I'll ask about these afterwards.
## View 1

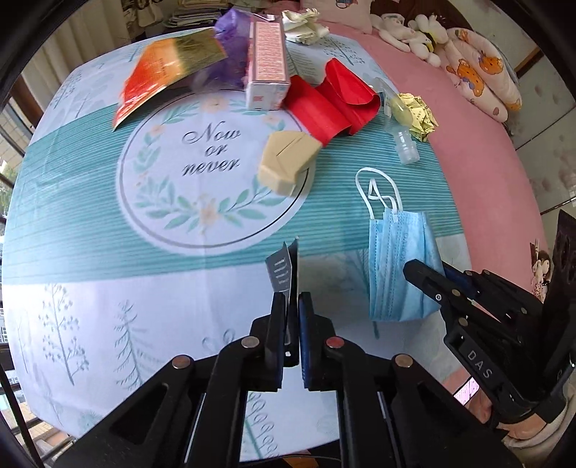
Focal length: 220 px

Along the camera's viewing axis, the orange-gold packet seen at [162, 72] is 5.5 inches out.
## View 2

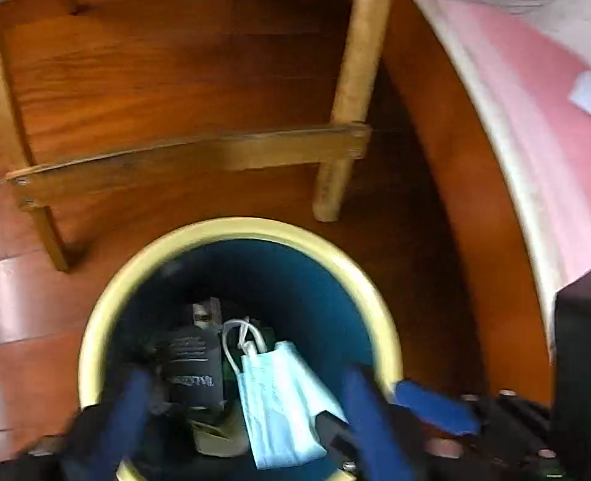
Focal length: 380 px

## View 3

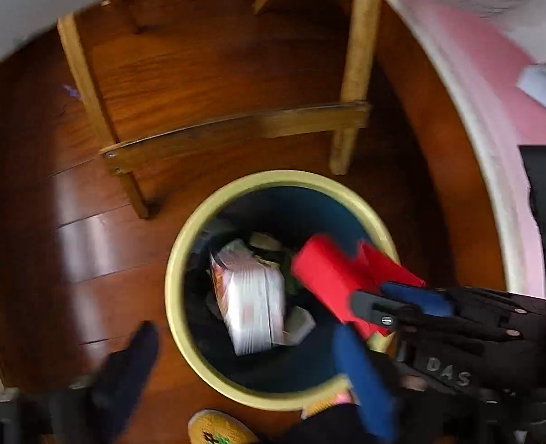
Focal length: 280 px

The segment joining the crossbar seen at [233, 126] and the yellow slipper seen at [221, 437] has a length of 19.7 inches.
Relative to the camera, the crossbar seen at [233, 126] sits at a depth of 14.5 inches.
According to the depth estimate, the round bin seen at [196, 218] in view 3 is 9.7 inches from the camera.
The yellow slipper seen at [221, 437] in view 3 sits 14.7 inches from the camera.
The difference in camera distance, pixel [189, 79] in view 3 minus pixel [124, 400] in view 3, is 18.3 inches.
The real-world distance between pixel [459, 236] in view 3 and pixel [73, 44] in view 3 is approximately 23.6 inches.
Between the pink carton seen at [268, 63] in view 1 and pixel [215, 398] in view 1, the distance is 8.6 inches.
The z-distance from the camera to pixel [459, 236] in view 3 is 15.6 inches.
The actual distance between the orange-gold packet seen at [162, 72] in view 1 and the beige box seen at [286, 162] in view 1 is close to 6.3 inches.
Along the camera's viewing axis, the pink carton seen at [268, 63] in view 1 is 5.6 inches out.
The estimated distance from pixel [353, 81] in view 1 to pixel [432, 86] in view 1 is 32.2 inches.
